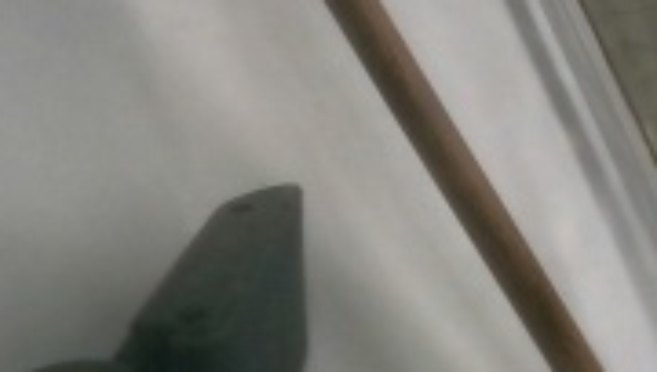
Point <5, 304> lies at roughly 3.9 in from the camera.
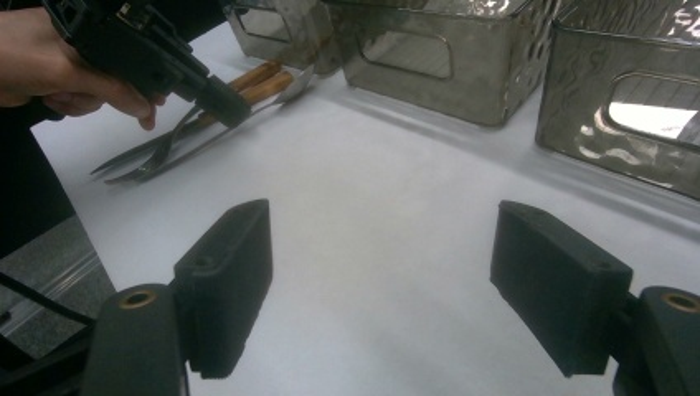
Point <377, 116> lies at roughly 11.3 in from the camera.
